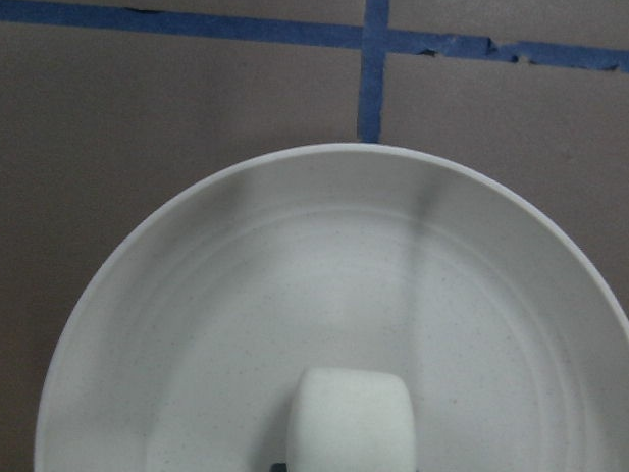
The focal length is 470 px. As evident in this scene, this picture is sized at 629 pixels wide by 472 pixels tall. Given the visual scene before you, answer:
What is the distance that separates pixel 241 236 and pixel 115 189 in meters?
0.06

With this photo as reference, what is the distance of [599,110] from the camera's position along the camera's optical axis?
7.55 inches

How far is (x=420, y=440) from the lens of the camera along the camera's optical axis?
0.567ft

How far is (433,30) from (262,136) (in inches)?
3.25

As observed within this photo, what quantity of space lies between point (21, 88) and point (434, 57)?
16.6 cm

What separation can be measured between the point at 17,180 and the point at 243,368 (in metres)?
0.12

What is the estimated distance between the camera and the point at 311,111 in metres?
0.19

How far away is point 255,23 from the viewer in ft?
0.63

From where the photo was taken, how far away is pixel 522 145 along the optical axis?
0.19 meters

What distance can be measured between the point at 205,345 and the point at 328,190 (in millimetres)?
73

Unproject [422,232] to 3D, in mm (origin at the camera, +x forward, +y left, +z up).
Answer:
(178, -40, 1)

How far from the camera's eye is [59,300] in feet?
0.59

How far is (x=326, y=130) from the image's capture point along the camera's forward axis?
7.43 inches

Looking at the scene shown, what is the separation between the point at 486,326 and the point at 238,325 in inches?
3.64

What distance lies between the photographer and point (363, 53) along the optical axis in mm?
193

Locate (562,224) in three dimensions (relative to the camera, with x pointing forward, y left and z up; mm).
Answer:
(186, -97, 4)

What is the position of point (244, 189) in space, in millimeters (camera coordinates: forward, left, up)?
(164, 24, 16)

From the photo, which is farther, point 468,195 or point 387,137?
point 387,137

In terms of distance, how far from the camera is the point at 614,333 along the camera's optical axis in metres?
0.16

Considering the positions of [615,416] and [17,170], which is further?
[17,170]

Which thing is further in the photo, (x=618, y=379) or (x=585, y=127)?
(x=585, y=127)
